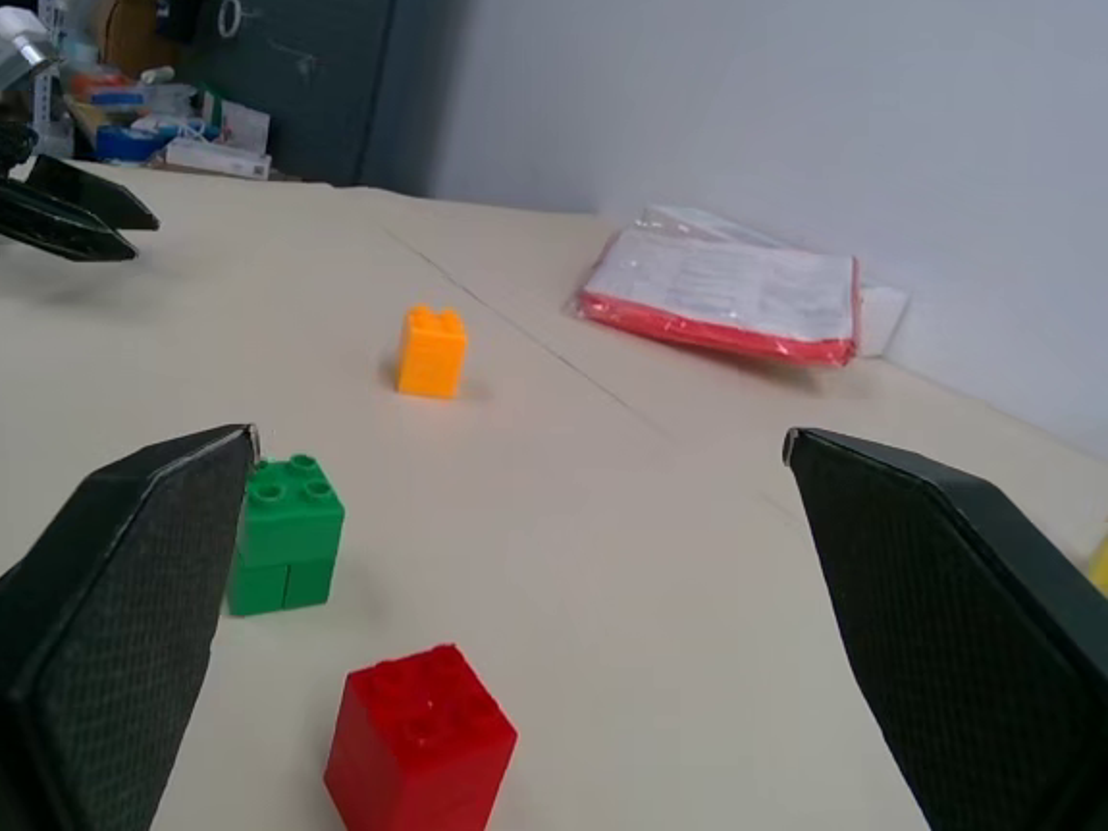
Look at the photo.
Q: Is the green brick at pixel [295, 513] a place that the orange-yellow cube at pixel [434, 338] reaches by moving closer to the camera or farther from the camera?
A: Closer.
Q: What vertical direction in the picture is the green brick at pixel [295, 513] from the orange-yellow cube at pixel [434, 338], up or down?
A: Down.
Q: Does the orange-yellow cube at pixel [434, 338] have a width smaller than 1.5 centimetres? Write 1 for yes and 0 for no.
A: 0
